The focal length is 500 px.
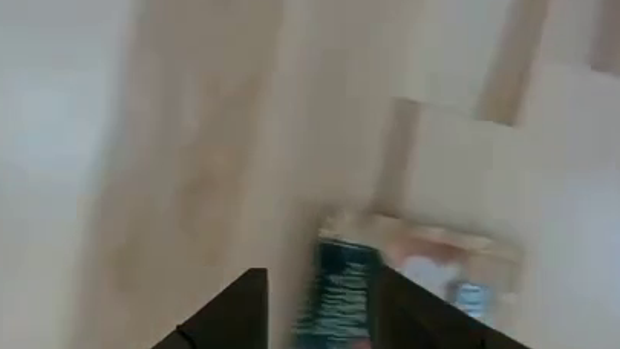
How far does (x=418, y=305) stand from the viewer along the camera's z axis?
0.083m

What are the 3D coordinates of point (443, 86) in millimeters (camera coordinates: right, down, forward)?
(45, -30, 175)

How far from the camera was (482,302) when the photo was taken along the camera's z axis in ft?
0.589

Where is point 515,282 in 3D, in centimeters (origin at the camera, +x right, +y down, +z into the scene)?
(7.4, 3.9, 18.2)

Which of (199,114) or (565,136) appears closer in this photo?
(199,114)

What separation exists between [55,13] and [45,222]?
67 mm

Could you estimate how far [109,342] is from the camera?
6.31 inches

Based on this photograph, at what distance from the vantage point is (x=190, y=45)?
0.160m

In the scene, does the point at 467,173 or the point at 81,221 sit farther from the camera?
the point at 467,173

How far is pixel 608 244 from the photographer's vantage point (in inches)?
7.42

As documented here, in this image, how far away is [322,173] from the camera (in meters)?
0.169

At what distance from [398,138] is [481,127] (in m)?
0.030

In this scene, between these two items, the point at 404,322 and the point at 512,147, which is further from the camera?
the point at 512,147

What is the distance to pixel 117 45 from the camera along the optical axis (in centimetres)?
15.7

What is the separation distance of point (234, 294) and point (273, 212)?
0.080m

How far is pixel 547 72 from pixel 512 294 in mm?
80

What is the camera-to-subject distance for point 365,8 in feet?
0.555

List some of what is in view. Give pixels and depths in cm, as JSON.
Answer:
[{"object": "pale beige tea sachet", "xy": [337, 299], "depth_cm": 16.9}]
